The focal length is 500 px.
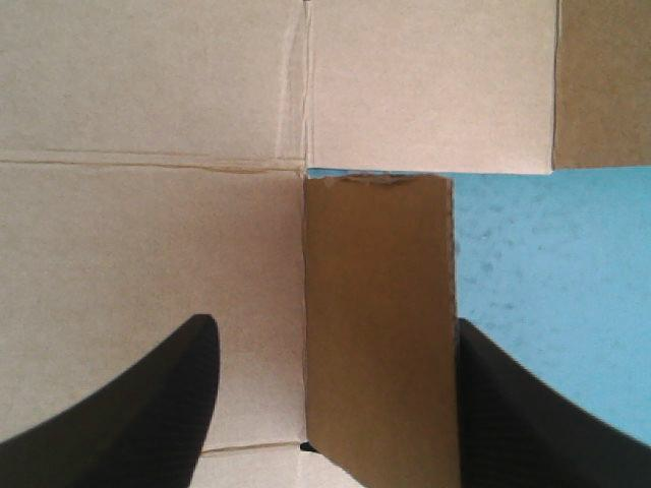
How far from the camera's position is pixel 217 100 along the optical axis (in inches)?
6.87

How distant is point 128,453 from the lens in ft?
0.232

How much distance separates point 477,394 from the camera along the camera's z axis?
97 millimetres

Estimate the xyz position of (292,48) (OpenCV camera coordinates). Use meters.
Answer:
(-0.011, -0.062, 0.180)

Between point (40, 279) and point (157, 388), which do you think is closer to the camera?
point (157, 388)

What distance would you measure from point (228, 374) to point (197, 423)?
77mm

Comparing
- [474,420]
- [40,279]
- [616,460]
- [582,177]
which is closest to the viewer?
[616,460]

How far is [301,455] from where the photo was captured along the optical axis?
19.1 centimetres

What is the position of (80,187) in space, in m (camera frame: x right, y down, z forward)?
(-0.079, -0.011, 0.165)

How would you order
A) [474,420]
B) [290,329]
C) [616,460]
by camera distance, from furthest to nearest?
[290,329]
[474,420]
[616,460]

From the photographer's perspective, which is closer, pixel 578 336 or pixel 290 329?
pixel 290 329

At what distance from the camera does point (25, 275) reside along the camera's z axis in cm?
16.3

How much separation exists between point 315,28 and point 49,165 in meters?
0.101

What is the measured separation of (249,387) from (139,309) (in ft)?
0.160

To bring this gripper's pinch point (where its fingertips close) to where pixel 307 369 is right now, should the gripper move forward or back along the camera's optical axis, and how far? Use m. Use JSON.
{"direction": "forward", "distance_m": 0.066}

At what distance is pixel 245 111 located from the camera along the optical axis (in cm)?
17.6

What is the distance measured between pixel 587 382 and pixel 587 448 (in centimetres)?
17.8

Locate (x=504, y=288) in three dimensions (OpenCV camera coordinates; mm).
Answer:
(75, 28, 210)

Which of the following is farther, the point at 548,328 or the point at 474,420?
the point at 548,328

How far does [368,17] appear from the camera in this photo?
18.7cm

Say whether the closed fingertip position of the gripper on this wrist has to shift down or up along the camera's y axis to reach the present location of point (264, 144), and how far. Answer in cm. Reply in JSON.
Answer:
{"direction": "up", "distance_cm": 5.9}

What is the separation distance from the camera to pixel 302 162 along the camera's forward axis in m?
0.183

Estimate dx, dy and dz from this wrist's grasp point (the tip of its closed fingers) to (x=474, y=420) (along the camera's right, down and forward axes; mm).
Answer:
(28, 7, -24)

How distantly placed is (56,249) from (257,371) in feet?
0.263

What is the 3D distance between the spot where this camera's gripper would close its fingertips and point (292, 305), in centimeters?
6.4

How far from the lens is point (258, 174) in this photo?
179 mm

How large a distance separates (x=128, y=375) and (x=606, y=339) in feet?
0.689
